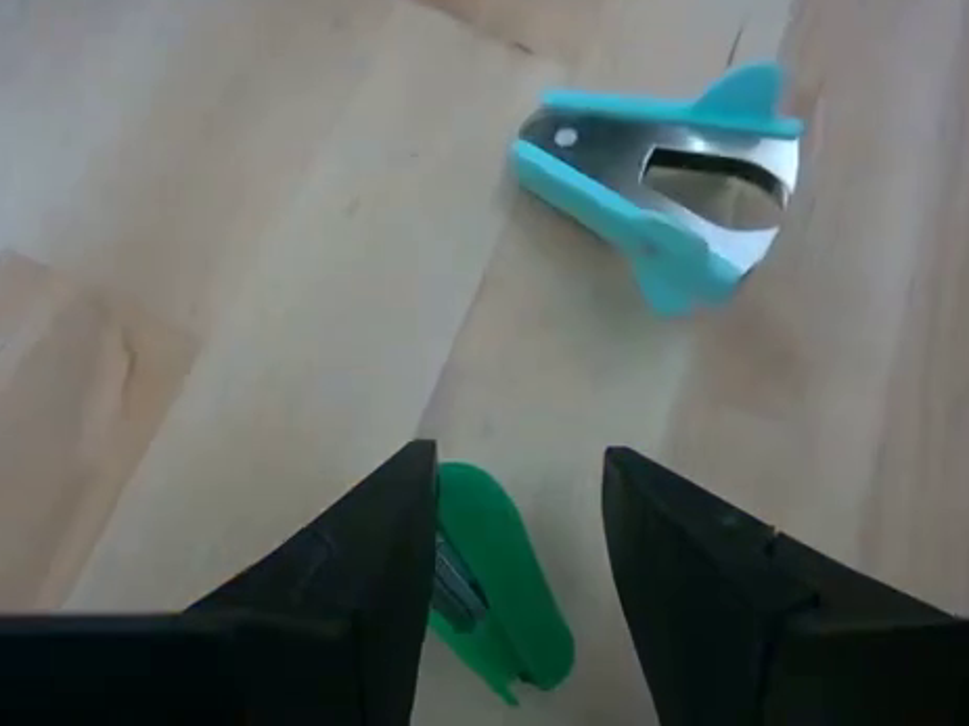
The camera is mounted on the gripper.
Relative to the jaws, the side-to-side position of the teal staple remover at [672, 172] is 43 millimetres right.
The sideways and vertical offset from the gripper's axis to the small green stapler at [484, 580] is 5 millimetres left and 32 millimetres down.
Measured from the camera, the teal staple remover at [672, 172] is 167 millimetres away.
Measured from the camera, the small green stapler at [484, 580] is 132 millimetres away.
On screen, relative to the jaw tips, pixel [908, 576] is lower.
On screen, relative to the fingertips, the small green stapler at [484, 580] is lower.
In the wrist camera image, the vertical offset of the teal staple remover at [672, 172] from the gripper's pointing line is 41 millimetres up.
